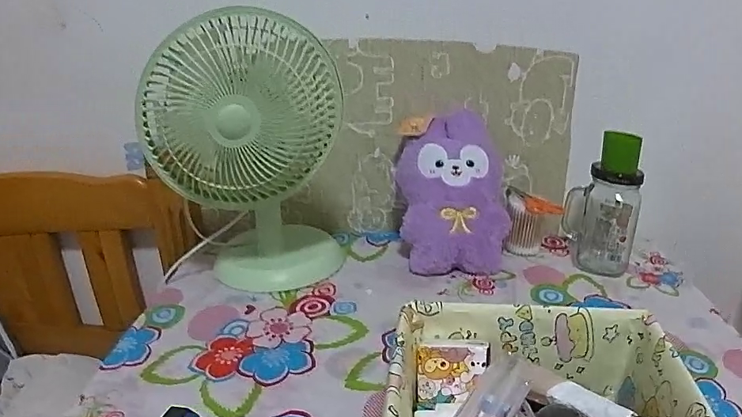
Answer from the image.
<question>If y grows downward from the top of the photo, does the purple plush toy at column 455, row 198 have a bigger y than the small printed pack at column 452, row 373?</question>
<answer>no</answer>
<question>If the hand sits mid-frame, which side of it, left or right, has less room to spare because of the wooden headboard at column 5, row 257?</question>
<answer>left</answer>
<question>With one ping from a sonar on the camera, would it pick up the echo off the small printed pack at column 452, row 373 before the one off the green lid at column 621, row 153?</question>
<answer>yes</answer>
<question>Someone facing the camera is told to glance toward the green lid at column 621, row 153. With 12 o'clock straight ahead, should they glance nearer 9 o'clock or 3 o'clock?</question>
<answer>9 o'clock</answer>
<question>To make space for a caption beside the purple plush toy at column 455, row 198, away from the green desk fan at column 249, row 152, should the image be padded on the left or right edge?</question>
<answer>right</answer>
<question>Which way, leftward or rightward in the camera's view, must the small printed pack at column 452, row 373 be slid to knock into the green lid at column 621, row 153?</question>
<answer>rightward</answer>
